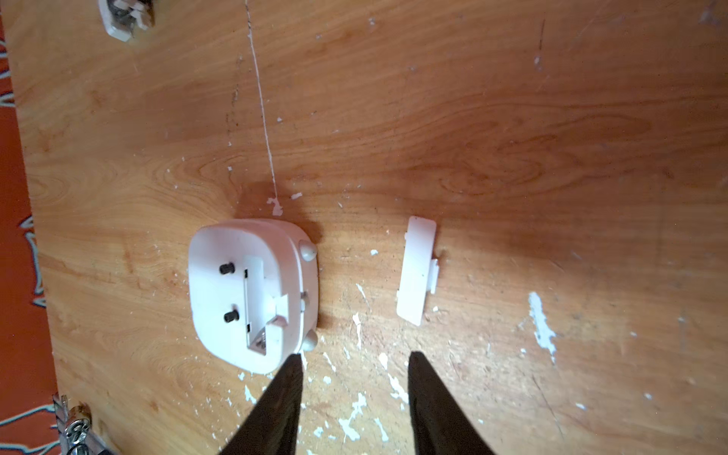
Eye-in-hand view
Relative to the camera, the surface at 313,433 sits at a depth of 203 millimetres.
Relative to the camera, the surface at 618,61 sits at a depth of 106 millimetres.
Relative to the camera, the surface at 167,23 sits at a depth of 234 millimetres.
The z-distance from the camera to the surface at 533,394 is 132 millimetres.
